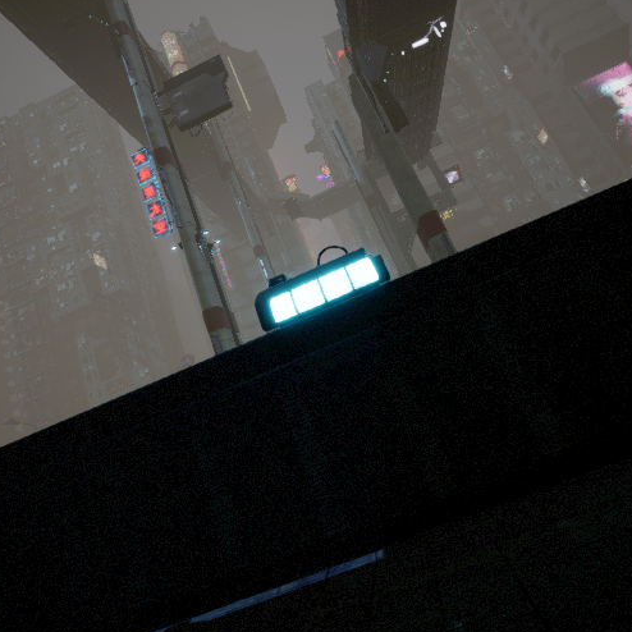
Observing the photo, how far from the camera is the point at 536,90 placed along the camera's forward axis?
6011cm

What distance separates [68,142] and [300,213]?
5701 centimetres

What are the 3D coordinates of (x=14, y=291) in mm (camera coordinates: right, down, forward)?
(-51265, -4459, 69047)

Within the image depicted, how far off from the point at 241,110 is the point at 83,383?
51.5m

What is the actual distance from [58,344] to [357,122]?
201ft

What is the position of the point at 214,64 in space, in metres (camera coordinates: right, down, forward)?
(-5.75, -14.22, 22.15)

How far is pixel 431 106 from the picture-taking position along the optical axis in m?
25.3

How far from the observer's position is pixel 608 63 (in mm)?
55425

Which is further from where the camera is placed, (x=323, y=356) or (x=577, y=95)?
(x=577, y=95)

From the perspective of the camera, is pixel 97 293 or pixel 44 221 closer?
pixel 97 293

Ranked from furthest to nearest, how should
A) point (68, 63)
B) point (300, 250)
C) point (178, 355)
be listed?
point (178, 355) → point (300, 250) → point (68, 63)

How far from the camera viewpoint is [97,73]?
94.3 ft

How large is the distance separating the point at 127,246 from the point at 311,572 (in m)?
74.6

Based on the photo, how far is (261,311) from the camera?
4021 mm

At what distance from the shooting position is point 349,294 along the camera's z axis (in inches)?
153

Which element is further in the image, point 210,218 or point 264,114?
point 264,114

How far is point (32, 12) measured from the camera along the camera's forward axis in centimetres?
2357

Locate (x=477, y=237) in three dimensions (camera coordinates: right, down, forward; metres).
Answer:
(21.61, -10.71, 54.38)

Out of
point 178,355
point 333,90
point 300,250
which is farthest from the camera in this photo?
point 178,355

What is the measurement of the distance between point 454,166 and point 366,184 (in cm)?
800

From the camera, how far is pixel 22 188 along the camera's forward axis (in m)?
75.6

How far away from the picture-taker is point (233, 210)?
5329 cm

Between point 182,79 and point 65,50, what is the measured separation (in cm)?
1107
